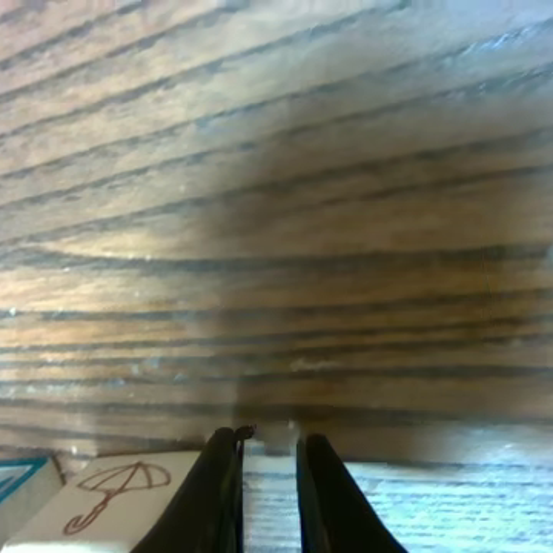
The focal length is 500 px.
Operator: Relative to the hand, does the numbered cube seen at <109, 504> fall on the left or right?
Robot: left
